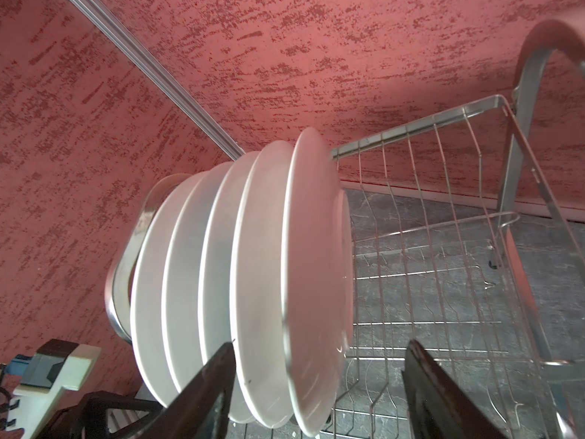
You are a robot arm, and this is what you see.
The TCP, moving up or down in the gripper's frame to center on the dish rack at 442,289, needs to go 22.5cm down.
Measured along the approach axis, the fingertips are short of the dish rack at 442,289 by 29.3cm.
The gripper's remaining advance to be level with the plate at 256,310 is 2.0cm.
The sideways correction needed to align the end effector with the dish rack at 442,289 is 22.9cm to the right.
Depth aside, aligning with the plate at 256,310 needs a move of 2.7cm to the left and 0.3cm up.
